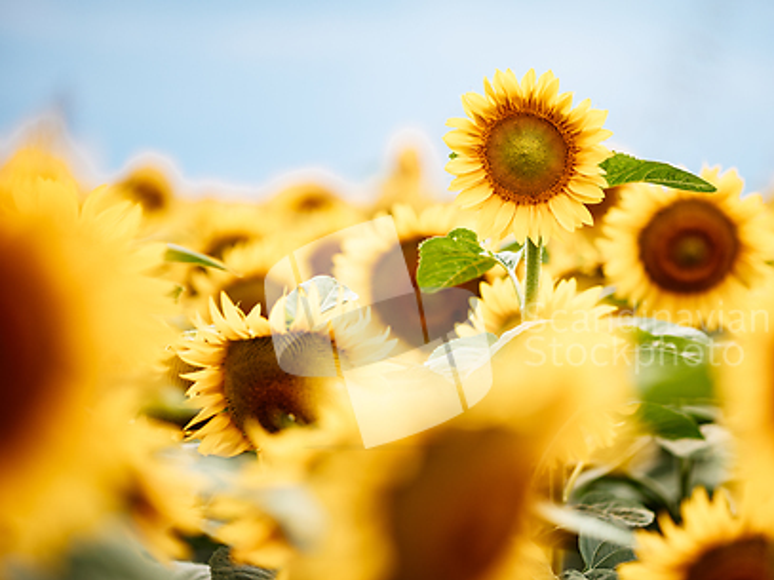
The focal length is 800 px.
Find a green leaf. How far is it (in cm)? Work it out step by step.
Pixel: (651, 174)
Edge pixels: (601, 164), (715, 189)
Span in pixels = sqrt((715 - 601)^2 + (189 - 164)^2) = 117 px
Physical span ≈ 10.9 cm
Distance from the camera = focal length * physical span / span in pixels = 800 * 10.9 / 117 = 74.5 cm
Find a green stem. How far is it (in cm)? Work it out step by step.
Pixel: (531, 280)
Edge pixels: (529, 320), (533, 242)
Span in pixels = sqrt((533 - 529)^2 + (320 - 242)^2) = 78 px
Physical span ≈ 7.7 cm
Distance from the camera = focal length * physical span / span in pixels = 800 * 7.7 / 78 = 79.0 cm
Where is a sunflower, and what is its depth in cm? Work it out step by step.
Pixel: (274, 369)
Edge pixels: (194, 398), (385, 333)
Span in pixels = sqrt((385 - 194)^2 + (398 - 333)^2) = 202 px
Physical span ≈ 16.5 cm
Distance from the camera = focal length * physical span / span in pixels = 800 * 16.5 / 202 = 65.3 cm
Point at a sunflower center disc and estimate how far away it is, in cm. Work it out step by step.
Pixel: (278, 385)
Edge pixels: (225, 396), (335, 366)
Span in pixels = sqrt((335 - 225)^2 + (396 - 366)^2) = 114 px
Physical span ≈ 9.2 cm
Distance from the camera = focal length * physical span / span in pixels = 800 * 9.2 / 114 = 64.6 cm
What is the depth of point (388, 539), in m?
0.382
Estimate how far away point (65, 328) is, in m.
0.361
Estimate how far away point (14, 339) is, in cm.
35.0
